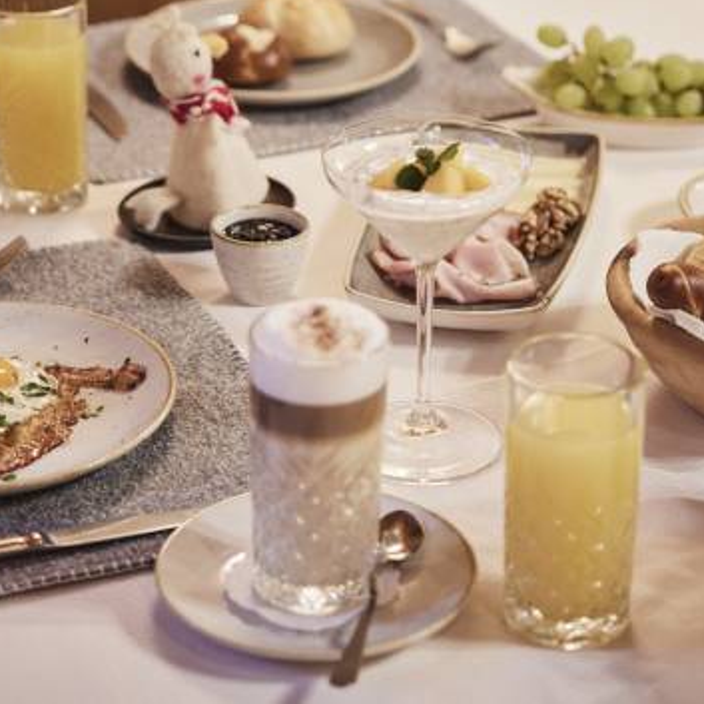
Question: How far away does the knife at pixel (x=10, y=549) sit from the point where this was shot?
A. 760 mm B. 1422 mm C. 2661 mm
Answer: B. 1422 mm

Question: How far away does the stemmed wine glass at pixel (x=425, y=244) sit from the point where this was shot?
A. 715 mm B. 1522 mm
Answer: B. 1522 mm

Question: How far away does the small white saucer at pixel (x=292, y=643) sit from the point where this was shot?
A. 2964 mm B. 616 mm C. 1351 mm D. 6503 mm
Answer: C. 1351 mm

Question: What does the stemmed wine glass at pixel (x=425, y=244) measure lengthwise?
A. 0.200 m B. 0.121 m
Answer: A. 0.200 m

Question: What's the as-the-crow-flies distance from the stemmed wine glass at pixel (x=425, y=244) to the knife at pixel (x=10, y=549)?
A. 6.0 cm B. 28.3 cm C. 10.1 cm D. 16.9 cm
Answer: B. 28.3 cm

